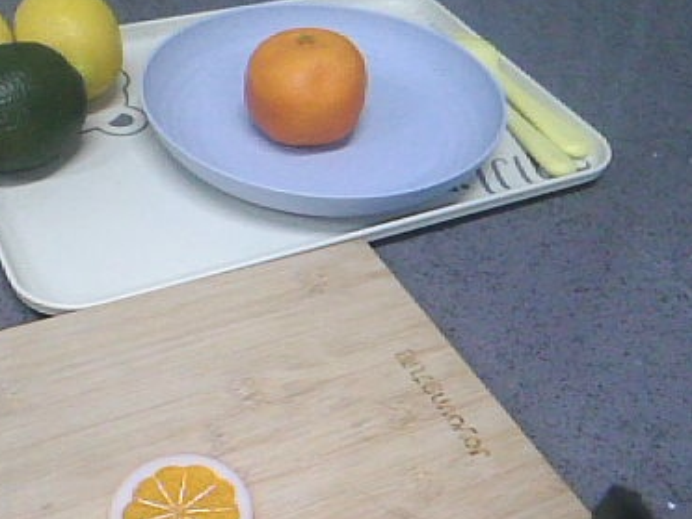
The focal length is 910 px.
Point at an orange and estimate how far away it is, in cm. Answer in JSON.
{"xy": [306, 73], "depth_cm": 52.0}
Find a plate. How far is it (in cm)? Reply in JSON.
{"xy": [434, 119], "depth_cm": 60.2}
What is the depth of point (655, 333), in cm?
47.4
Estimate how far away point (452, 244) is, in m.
0.516
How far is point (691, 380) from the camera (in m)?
0.452
